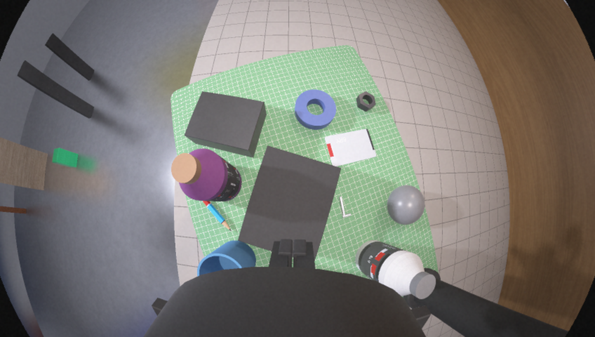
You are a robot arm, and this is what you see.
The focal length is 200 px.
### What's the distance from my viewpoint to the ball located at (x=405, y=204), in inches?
About 10.3 in from the camera.

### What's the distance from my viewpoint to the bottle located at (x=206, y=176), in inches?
About 7.6 in from the camera.

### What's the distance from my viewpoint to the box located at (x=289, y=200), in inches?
About 10.3 in from the camera.

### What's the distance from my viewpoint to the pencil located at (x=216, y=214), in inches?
About 11.4 in from the camera.

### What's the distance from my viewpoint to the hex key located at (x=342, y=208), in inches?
About 12.2 in from the camera.

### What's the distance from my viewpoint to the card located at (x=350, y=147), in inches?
About 13.1 in from the camera.

